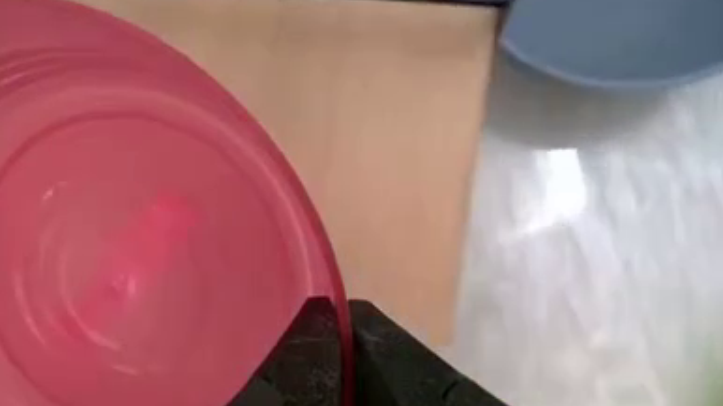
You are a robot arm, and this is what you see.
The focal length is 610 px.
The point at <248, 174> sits 12 cm from the camera.
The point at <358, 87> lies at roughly 19 cm from the camera.
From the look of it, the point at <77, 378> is 13 cm from the camera.
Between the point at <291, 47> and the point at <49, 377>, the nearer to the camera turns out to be the point at <49, 377>.
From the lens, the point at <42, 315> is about 13 cm away.
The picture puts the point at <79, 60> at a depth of 12 cm.
